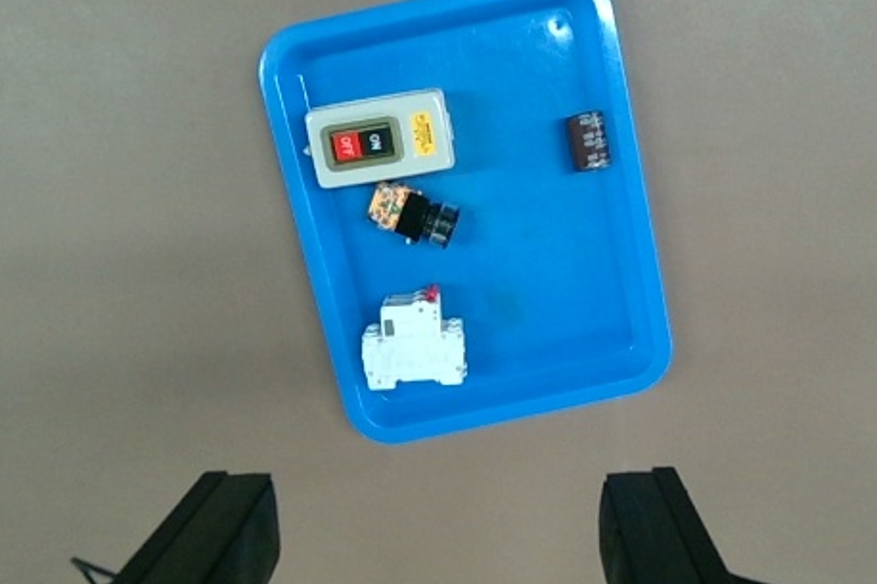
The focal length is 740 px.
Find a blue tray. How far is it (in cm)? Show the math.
Position in the image: (546, 270)
Endpoints: (303, 244), (640, 171)
Apparent size = √((640 − 303)² + (244 − 171)²) = 345 px
Physical size ≈ 26.2 cm
Depth = focal length × physical size ÷ apparent size = 740 × 26.2 ÷ 345 = 56.2 cm
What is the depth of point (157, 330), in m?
0.601
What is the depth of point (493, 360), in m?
0.616
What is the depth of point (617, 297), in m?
0.607
